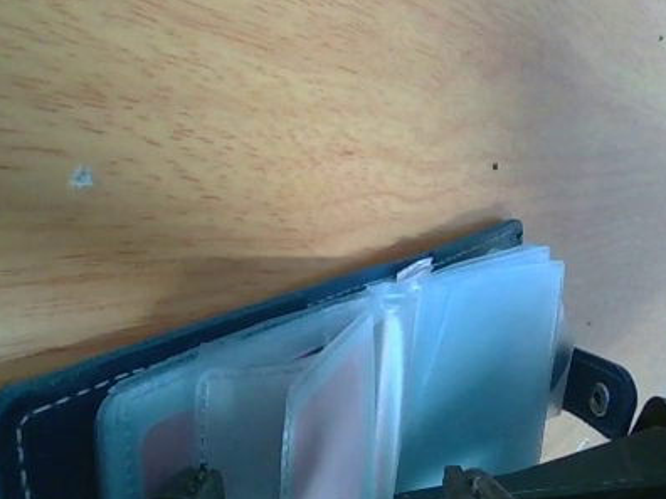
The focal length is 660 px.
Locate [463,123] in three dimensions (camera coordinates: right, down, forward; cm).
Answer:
(3.2, -3.1, 16.5)

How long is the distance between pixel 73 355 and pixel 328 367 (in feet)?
0.131

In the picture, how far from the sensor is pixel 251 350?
0.348 ft

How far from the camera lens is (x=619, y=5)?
253 millimetres

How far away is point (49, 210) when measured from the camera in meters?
0.080

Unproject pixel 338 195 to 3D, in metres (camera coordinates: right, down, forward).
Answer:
(0.001, -0.010, 0.127)

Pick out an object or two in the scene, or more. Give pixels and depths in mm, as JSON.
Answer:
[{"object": "card holder", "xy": [51, 454], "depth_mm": 83}]

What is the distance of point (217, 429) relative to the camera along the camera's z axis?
3.69 inches

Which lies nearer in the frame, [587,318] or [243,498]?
[243,498]

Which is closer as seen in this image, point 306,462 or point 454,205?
point 306,462

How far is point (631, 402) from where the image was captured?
0.191 m

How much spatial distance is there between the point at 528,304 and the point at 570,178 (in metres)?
0.079

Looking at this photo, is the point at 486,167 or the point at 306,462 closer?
the point at 306,462

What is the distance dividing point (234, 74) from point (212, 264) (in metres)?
0.029

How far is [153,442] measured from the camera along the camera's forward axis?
90 mm

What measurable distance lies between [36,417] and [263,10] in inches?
2.68

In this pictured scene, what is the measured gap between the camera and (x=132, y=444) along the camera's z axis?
0.088 metres

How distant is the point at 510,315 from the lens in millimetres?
174
